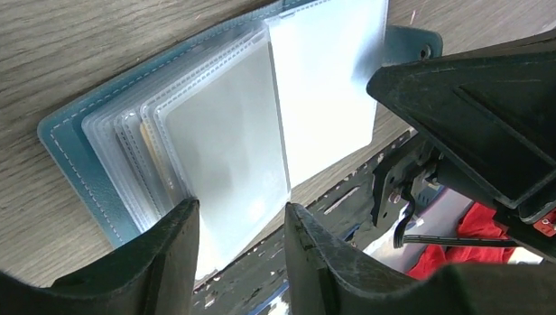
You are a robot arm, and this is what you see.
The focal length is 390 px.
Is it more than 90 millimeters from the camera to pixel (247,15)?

yes

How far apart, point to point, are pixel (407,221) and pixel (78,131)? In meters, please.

Approximately 0.342 meters.

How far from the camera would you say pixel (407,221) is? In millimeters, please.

It's about 394 millimeters away.

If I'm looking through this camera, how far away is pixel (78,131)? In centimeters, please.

Pixel (78,131) sits about 11.9 centimeters away.

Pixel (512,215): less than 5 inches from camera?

no

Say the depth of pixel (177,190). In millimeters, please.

The camera is 141 millimeters from pixel (177,190).

